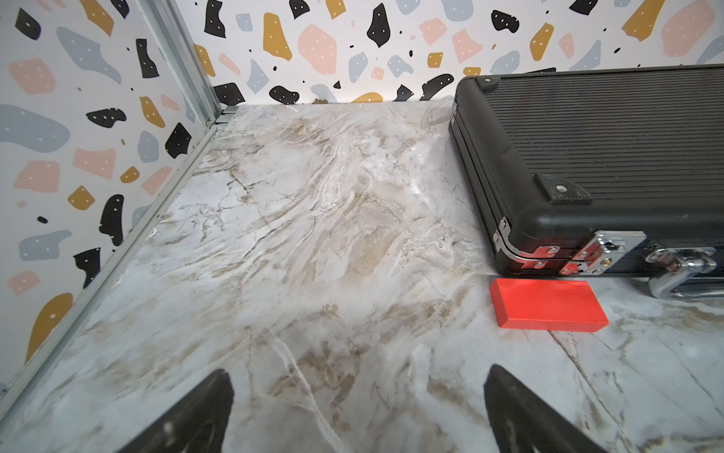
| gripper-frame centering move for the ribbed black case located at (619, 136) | Right 20cm, then up 6cm. |
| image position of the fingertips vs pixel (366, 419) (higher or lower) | Higher. |
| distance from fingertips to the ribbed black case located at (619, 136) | 25cm. |
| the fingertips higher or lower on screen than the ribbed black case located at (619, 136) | Lower. |
